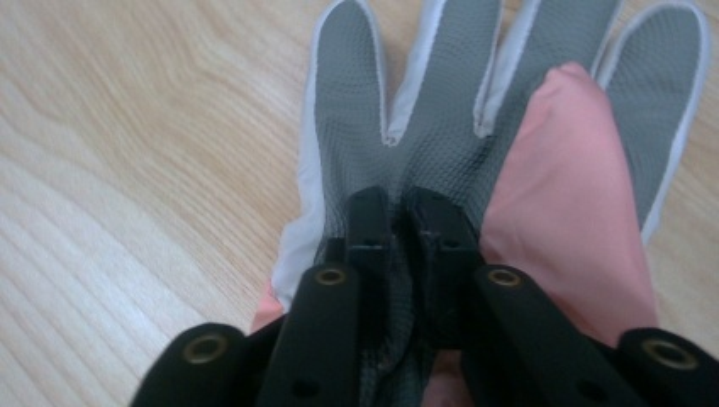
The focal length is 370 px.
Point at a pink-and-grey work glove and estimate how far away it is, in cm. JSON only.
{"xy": [535, 129], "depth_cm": 10.1}
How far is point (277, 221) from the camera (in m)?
0.122
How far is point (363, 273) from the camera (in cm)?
7.7
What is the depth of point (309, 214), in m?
0.098
